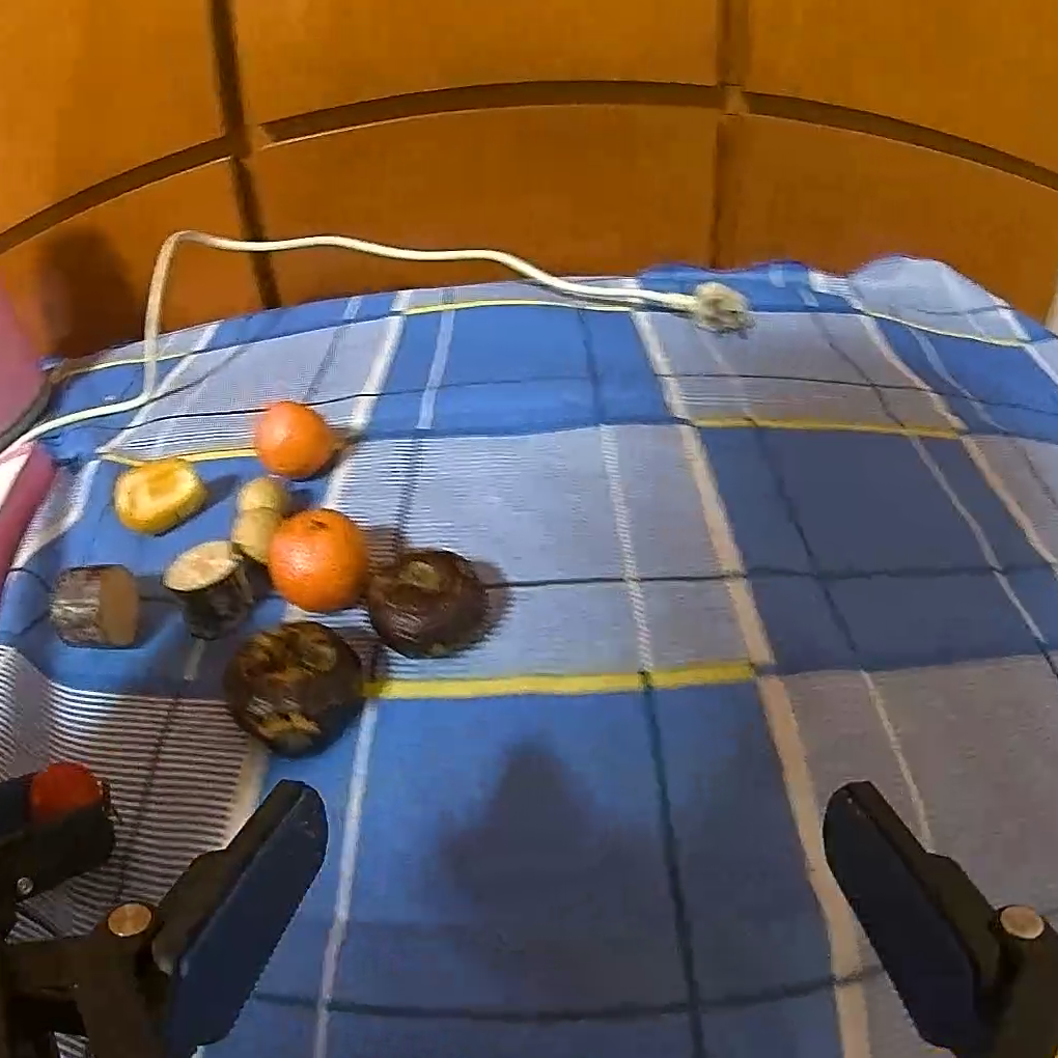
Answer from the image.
When the orange @ column 318, row 552 is dragged toward the photo's centre, which side of it trails, left or right?
Left.
In a horizontally flipped print of this photo, which half, right or left, should you tell a friend to check for the orange @ column 318, row 552?
Right.
